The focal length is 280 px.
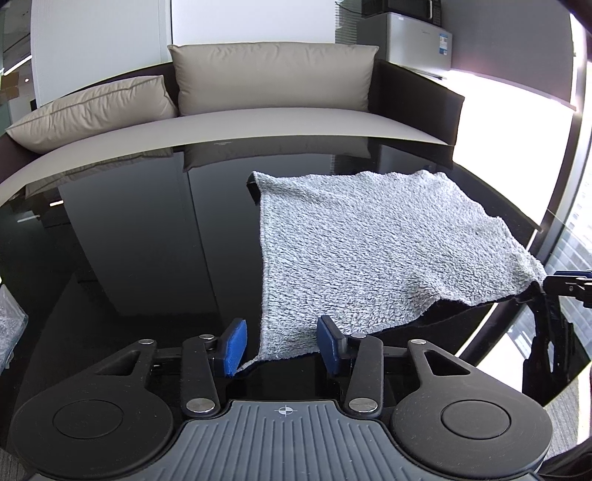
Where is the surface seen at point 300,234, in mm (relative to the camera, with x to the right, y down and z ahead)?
(14, -24, 268)

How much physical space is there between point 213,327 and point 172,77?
4.553 ft

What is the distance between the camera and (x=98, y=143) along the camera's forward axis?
32.19 inches

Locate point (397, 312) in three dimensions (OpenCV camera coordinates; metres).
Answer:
(0.082, 0.039, 0.189)

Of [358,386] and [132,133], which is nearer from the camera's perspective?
[358,386]

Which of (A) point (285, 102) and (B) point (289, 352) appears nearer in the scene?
(B) point (289, 352)

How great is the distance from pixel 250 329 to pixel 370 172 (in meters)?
0.30

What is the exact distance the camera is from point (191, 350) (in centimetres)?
9.1

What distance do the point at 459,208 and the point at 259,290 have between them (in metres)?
0.28

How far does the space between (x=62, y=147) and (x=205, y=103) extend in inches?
29.65

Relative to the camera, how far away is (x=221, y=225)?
0.951ft

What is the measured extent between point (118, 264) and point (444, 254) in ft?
1.05

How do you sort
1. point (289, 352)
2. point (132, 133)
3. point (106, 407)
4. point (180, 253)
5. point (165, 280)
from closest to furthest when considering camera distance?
point (106, 407), point (289, 352), point (165, 280), point (180, 253), point (132, 133)

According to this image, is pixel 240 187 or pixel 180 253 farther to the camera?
pixel 240 187

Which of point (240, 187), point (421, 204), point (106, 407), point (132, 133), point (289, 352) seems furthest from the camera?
point (132, 133)

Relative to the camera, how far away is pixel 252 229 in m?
0.28

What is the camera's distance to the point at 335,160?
44.7cm

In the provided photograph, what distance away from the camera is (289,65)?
39.79 inches

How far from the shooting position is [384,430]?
0.05 m

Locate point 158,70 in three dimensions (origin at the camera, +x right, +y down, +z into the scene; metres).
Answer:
(-0.640, -0.951, 1.047)

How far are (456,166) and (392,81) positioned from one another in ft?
2.99

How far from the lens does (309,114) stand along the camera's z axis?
0.96 meters

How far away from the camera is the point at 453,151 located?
55.6 cm
